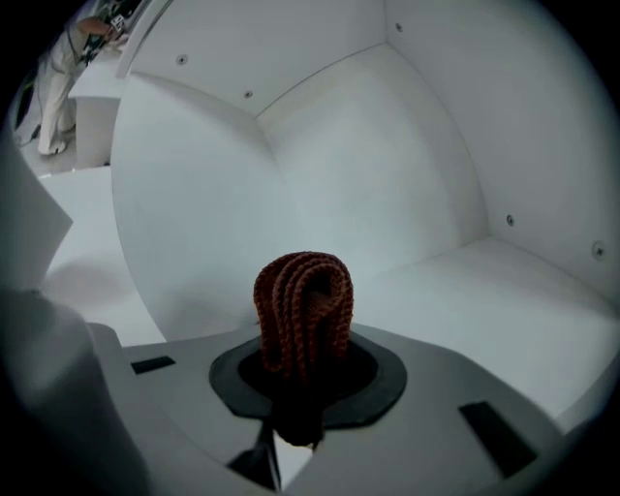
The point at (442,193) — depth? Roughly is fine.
17 cm.
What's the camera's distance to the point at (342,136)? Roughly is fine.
20 cm.
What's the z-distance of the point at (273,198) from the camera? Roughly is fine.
23 cm.
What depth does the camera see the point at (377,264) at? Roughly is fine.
24 cm.
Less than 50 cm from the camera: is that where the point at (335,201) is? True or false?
True.
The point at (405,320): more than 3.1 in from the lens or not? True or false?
True.
